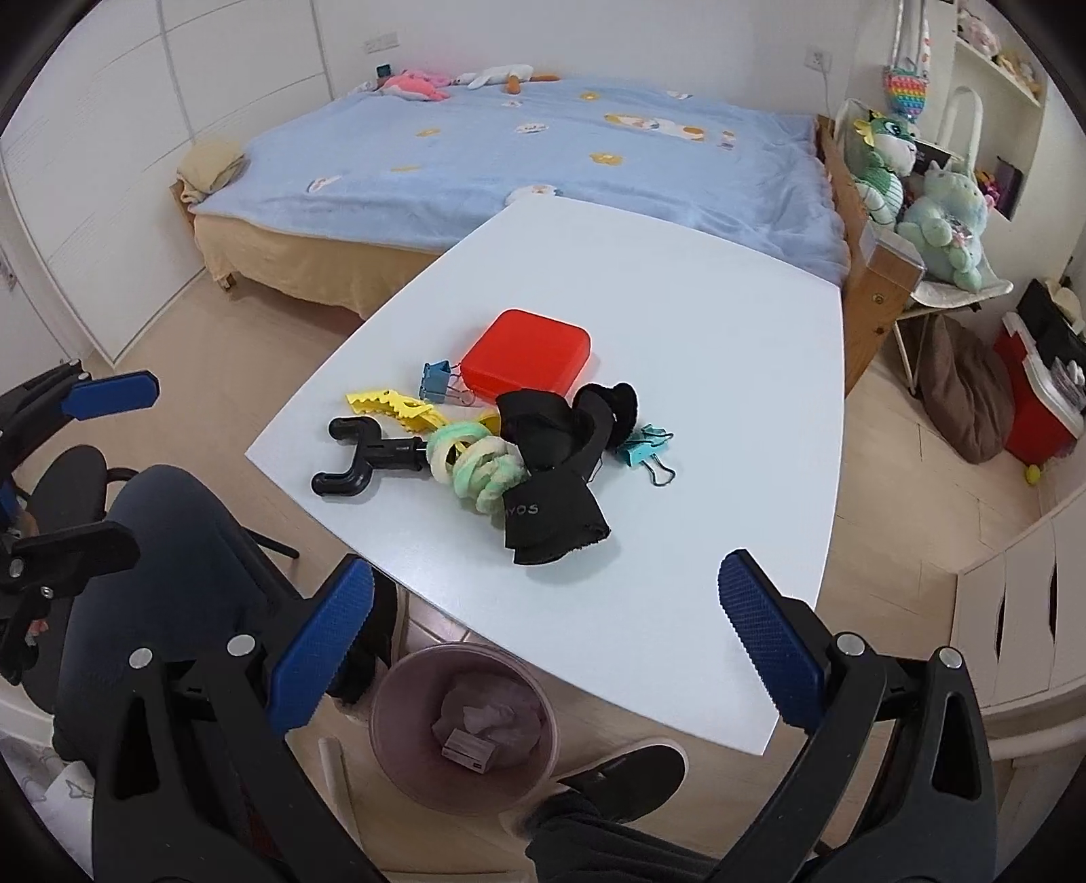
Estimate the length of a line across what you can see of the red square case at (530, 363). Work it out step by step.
True size ≈ 6.6 cm
Opposite edges: (471, 347), (577, 377)
Size in the image = √((577 − 471)² + (377 − 347)²) = 110 px
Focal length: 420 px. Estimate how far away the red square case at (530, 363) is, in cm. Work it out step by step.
Depth = focal length × true size ÷ size in the image = 420 × 6.6 ÷ 110 = 25.2 cm
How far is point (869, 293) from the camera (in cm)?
30.1
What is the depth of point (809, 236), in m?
0.387
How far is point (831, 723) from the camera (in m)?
0.043
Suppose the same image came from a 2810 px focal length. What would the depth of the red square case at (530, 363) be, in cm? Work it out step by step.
Depth = focal length × true size ÷ size in the image = 2810 × 6.6 ÷ 110 = 168.6 cm
